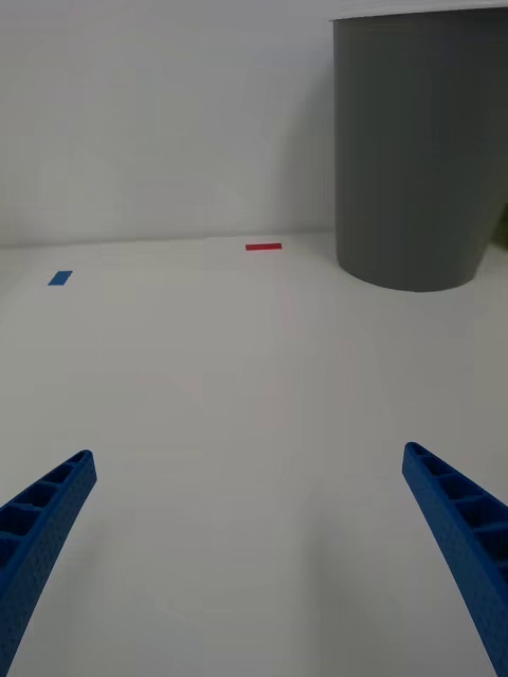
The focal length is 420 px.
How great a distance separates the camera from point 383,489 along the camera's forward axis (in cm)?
24.0

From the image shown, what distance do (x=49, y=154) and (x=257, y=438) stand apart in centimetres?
44.1

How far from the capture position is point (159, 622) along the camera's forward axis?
189mm

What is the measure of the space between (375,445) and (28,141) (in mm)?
510

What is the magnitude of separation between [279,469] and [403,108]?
11.49 inches

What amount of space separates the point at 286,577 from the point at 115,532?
94mm

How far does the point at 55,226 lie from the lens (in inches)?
21.50

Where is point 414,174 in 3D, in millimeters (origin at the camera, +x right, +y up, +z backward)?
(139, 144, -356)

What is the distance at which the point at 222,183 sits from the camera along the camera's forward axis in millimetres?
522

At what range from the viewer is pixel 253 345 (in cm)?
36.0

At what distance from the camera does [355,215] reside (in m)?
0.418

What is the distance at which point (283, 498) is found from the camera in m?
0.238

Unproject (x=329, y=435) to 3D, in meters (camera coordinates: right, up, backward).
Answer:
(0.051, -0.062, -0.274)

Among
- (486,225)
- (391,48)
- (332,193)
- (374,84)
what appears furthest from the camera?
(332,193)

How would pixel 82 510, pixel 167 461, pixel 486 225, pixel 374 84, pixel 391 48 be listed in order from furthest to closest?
1. pixel 486 225
2. pixel 374 84
3. pixel 391 48
4. pixel 167 461
5. pixel 82 510

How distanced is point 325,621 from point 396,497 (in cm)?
7.9

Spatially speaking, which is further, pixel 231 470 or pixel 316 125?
pixel 316 125

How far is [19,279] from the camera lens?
18.88 inches

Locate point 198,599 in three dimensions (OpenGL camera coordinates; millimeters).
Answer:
(-26, -123, -196)

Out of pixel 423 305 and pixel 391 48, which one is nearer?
pixel 391 48

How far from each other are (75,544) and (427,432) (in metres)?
0.222

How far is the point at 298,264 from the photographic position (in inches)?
19.03

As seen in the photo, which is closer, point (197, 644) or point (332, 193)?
point (197, 644)
